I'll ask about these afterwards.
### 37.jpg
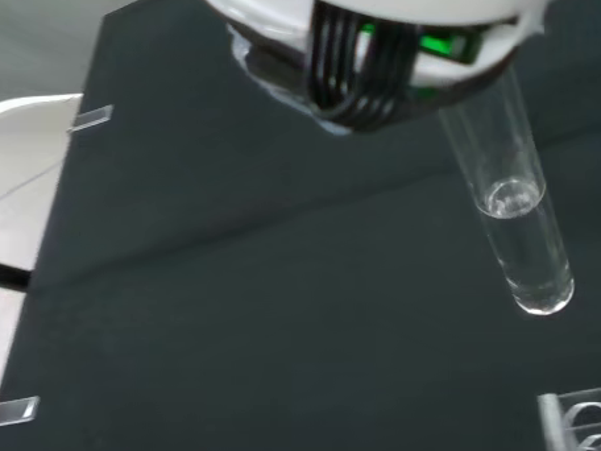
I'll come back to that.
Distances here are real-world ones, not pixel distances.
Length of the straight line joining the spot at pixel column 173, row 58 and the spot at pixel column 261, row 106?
around 13.7 cm
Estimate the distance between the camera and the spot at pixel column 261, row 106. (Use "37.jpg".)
around 64.7 cm
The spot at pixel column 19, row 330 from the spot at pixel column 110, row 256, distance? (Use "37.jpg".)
around 9.0 cm
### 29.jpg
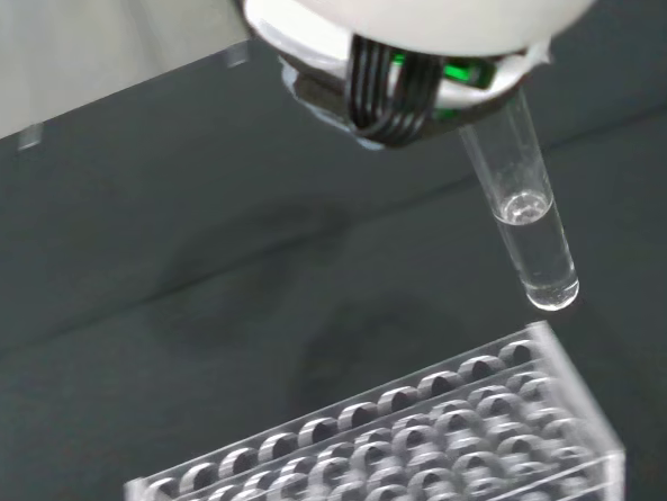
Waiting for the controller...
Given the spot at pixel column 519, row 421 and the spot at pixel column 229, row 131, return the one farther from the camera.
the spot at pixel column 229, row 131
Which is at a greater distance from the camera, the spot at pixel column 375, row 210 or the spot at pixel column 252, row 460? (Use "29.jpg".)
the spot at pixel column 375, row 210
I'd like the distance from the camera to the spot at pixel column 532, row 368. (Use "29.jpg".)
around 43.8 cm
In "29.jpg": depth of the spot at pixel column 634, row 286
around 46.1 cm
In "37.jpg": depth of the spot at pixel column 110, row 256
around 62.3 cm
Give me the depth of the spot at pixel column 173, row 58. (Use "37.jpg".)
around 73.9 cm
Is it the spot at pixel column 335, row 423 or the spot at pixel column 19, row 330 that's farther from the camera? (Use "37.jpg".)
the spot at pixel column 19, row 330
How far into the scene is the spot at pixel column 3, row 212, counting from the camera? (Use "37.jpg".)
around 195.6 cm
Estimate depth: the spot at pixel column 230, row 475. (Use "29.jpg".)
around 40.3 cm
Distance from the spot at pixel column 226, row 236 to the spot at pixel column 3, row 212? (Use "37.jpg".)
around 152.8 cm
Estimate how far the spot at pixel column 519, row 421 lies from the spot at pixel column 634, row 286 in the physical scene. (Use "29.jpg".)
around 12.8 cm
